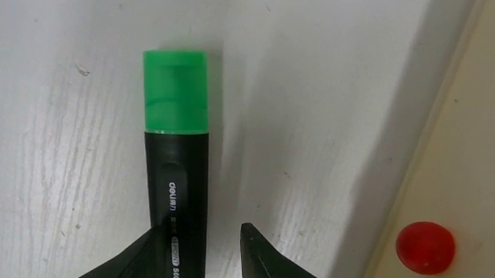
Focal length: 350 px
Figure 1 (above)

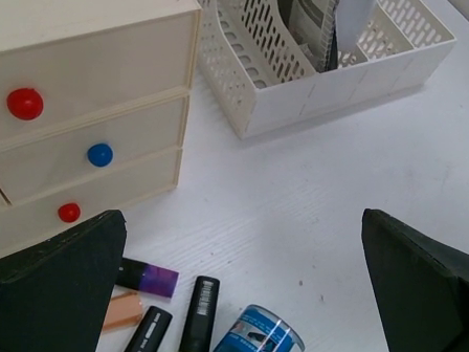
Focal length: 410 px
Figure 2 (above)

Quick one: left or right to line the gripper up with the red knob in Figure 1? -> right
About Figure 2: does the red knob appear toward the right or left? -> left
